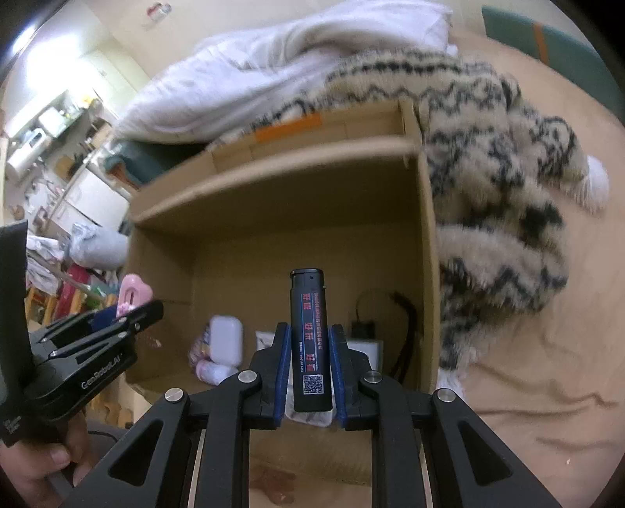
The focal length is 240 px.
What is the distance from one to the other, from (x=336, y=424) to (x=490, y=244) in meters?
0.19

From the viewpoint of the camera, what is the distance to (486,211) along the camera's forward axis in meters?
0.16

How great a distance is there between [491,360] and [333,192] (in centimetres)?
19.5

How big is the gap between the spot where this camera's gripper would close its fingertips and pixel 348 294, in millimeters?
94

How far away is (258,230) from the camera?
25.2 cm

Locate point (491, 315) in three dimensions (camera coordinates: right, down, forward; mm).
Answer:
(157, 39, 163)

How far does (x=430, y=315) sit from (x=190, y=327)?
0.29 meters

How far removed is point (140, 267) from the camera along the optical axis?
0.23 m

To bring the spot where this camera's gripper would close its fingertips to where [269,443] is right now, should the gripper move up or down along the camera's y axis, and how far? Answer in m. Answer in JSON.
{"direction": "down", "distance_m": 0.088}

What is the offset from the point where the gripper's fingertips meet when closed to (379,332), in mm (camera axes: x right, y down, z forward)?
(59, 17, 70)

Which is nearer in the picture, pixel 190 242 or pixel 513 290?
pixel 513 290

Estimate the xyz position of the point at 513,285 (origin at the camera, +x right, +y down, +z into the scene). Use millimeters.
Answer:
(151, 10, 132)

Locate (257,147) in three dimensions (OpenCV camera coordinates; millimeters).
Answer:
(-77, -180, 309)

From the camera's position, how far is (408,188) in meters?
0.14

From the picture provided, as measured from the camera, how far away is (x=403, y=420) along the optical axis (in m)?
0.06

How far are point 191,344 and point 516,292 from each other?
359mm

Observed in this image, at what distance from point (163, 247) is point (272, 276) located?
14.7 cm

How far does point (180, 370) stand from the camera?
0.27 meters

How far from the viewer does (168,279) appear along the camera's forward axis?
0.862 feet

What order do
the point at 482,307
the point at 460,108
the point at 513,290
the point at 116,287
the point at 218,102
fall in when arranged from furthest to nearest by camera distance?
the point at 116,287
the point at 218,102
the point at 460,108
the point at 482,307
the point at 513,290

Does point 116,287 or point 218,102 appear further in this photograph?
point 116,287

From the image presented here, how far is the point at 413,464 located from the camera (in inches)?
1.60

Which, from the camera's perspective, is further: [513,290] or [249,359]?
[249,359]

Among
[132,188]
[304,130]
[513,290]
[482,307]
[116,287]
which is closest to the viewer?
[513,290]

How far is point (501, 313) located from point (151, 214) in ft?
1.12

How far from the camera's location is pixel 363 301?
210mm

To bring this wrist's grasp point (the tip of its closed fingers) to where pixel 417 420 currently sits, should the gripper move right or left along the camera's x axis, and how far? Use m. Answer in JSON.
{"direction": "right", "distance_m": 0.034}
